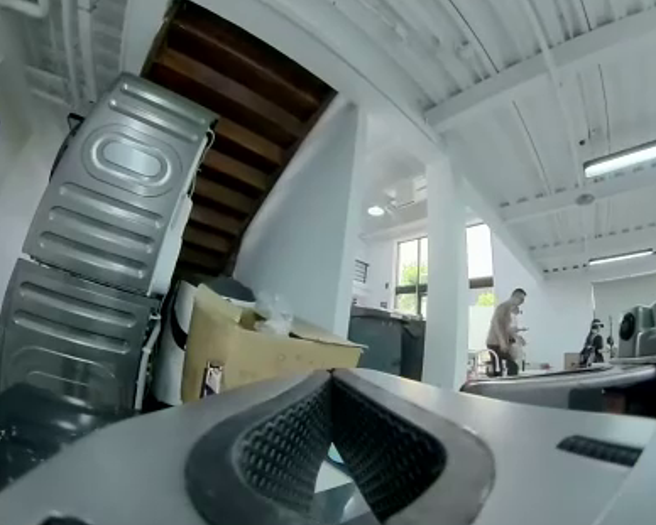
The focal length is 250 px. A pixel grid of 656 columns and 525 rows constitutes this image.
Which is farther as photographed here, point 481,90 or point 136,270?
point 481,90

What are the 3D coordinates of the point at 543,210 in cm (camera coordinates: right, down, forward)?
(426.0, -98.8, 411.7)

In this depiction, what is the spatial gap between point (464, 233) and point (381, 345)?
1805mm

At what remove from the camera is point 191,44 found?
1.915m

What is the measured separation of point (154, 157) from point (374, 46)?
2.498 metres

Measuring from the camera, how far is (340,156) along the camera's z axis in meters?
2.558

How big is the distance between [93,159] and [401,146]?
3332mm

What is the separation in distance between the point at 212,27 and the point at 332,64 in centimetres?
131.7

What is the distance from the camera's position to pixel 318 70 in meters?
2.193

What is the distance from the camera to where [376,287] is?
459.6cm

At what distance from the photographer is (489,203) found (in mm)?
4410

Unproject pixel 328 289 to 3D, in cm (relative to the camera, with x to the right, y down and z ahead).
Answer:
(0.8, 23.2, 216.6)

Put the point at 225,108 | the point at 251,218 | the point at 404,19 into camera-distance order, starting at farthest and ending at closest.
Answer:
the point at 251,218
the point at 225,108
the point at 404,19

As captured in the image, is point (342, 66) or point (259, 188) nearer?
point (342, 66)

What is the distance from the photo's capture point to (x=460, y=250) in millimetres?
2946

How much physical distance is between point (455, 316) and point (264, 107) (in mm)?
3281

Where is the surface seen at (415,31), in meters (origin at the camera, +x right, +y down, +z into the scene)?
(0.911, -2.368, 1.974)

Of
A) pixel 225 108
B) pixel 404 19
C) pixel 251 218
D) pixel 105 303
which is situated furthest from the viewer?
pixel 251 218

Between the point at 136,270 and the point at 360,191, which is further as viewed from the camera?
the point at 360,191

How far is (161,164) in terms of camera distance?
134.7 cm

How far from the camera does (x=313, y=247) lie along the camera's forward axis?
2472 mm

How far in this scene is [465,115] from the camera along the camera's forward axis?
2.668 meters

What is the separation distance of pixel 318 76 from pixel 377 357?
9.858ft
